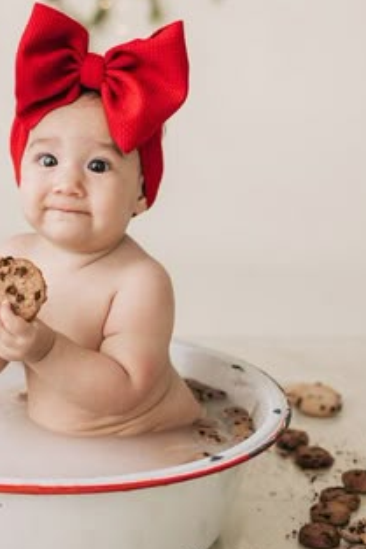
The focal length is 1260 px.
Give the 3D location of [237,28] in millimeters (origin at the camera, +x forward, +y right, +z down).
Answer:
(2605, 113, -508)

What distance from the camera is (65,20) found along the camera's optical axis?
1376 millimetres

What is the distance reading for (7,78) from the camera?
258 cm

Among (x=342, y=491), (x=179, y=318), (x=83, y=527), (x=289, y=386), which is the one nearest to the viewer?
(x=83, y=527)

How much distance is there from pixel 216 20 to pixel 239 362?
1169 millimetres

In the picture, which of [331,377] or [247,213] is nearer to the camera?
[331,377]

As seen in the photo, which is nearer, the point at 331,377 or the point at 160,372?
the point at 160,372

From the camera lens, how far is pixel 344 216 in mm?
2743

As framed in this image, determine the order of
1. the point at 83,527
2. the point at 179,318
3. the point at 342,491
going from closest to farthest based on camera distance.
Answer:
the point at 83,527 → the point at 342,491 → the point at 179,318

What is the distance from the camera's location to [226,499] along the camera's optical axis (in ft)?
4.49

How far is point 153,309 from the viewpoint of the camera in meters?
1.36

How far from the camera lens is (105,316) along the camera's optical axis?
1381 millimetres

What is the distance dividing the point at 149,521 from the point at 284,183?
1.52 meters

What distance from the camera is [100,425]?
54.8 inches

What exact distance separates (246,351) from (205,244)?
1.64 ft

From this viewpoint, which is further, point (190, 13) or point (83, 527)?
point (190, 13)

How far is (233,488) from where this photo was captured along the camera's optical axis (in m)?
1.38

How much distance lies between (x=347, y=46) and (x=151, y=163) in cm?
129

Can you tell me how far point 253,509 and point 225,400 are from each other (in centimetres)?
14

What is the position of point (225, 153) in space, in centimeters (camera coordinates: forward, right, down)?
(267, 9, -26)

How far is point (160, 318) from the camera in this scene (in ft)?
4.47

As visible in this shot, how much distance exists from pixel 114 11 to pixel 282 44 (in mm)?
357

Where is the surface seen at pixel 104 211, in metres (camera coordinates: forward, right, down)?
(1.36, -0.08, -0.07)
